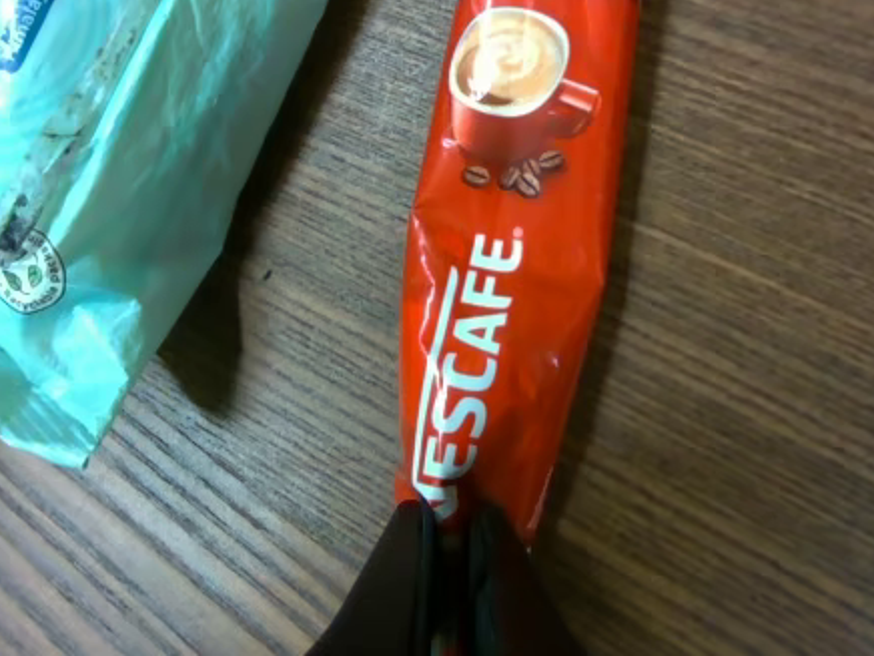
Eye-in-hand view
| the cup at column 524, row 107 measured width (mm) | 19 |
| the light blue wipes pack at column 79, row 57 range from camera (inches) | 3.9 |
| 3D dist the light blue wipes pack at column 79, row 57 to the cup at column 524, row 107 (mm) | 69 |
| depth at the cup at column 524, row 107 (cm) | 9.4 |
